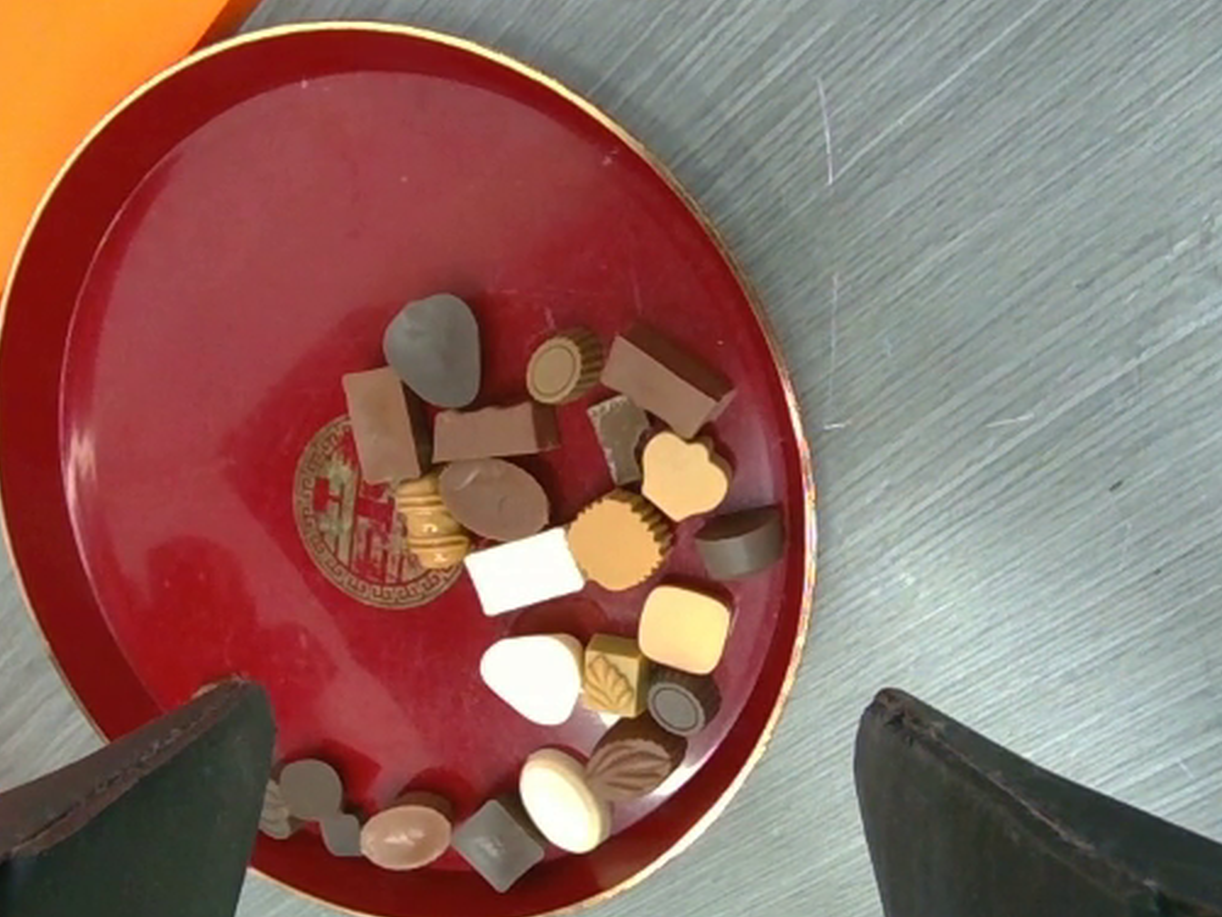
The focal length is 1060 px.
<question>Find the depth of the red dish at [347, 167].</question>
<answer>~13.2in</answer>
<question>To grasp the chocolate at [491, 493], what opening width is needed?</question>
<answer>~1.4in</answer>
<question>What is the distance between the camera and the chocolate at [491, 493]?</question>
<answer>~13.1in</answer>
